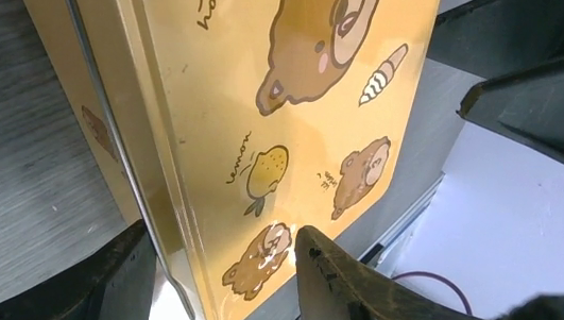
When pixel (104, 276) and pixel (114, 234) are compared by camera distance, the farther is pixel (114, 234).
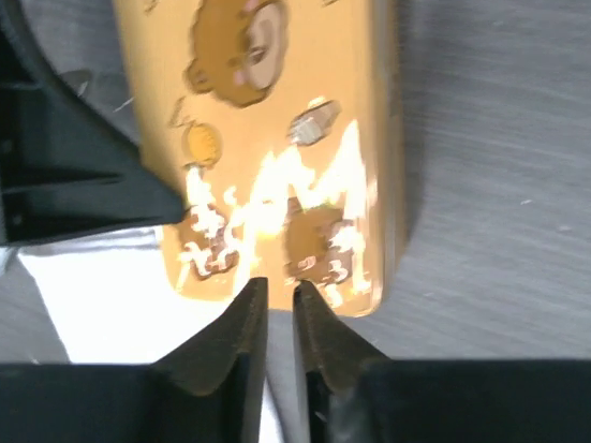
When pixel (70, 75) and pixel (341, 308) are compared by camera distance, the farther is pixel (70, 75).
